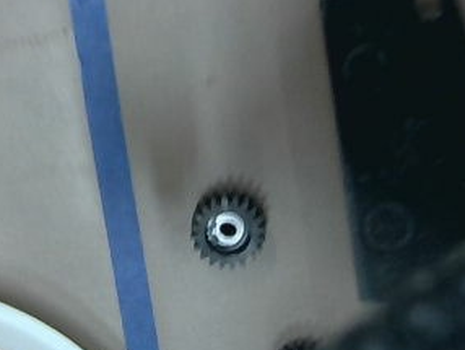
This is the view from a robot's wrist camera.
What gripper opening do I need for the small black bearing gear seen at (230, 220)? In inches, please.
0.8 inches.
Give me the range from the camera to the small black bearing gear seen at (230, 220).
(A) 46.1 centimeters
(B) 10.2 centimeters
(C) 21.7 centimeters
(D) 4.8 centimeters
(C)
